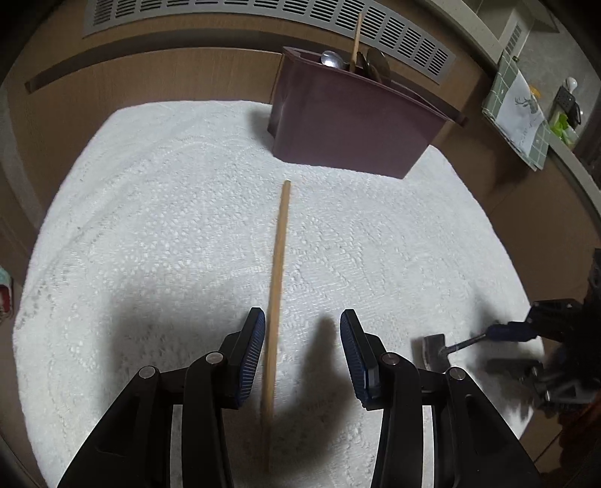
Operator: How far away from the viewer does the wooden chopstick @ (275, 286) sit?
Robot: 5.5 inches
Operator: Please report the distance between the lens and the spoon @ (433, 350).
Robot: 5.4 inches
Operator: From the camera, how far is the point at (486, 317)?
Robot: 7.1 inches
Operator: What distance separates the maroon utensil holder @ (353, 128) from the camera?
Robot: 7.5 inches
